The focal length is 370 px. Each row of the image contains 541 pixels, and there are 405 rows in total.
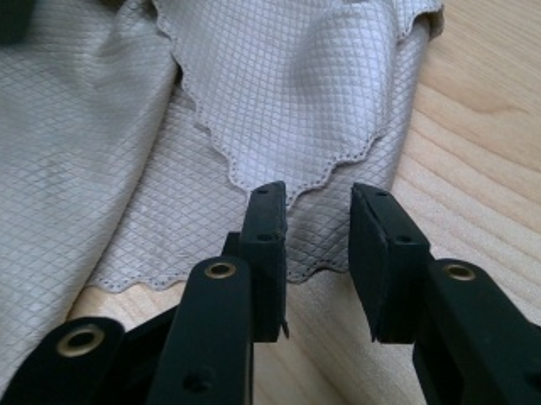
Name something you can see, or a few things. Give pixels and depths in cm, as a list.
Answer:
- cloth (269, 110): 13.6 cm

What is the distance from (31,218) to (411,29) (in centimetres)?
14.8

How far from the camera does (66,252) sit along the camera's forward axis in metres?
0.117

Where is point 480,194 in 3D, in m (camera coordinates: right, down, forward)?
(0.069, -0.003, 0.117)

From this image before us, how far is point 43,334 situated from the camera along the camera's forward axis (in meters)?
0.105

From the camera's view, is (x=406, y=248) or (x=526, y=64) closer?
(x=406, y=248)

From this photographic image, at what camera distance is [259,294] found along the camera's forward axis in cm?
7.1

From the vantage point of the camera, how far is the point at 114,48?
15.2cm

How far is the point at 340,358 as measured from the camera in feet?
0.320

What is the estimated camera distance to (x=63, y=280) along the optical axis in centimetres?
11.3

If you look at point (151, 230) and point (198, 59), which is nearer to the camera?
point (151, 230)

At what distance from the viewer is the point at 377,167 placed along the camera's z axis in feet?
0.382

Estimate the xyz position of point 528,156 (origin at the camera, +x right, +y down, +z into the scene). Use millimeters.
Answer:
(90, -16, 123)

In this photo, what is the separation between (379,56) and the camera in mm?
119

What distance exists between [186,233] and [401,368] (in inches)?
2.88

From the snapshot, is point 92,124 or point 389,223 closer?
point 389,223

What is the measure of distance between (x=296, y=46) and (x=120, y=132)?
0.242 ft

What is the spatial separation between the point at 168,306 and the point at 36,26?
12.7 cm
